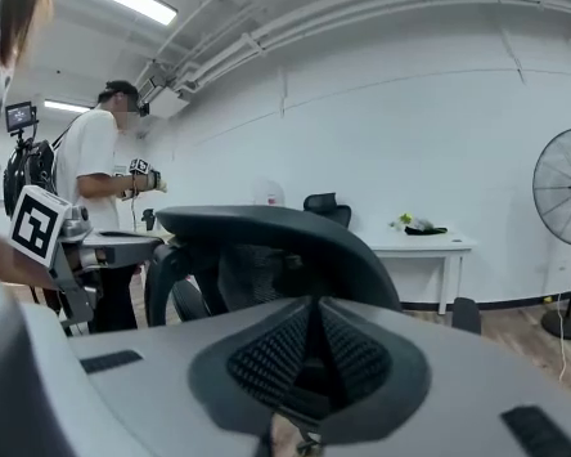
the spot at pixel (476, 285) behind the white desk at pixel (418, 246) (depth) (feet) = 0.7
